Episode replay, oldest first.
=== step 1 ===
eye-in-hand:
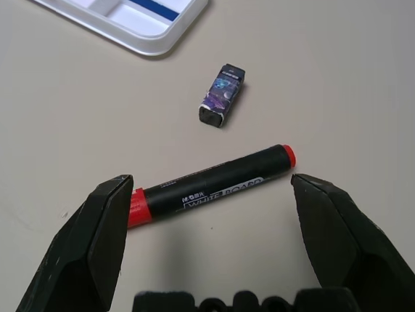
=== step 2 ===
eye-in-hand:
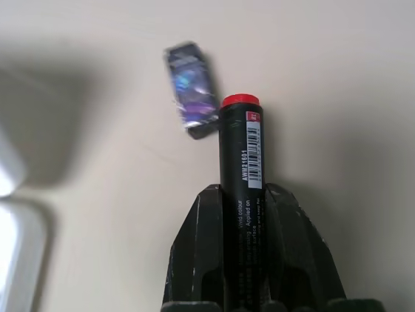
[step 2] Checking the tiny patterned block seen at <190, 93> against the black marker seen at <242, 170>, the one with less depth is the black marker.
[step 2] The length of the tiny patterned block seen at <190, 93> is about 2 inches.
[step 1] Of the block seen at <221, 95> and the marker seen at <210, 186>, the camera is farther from the block.
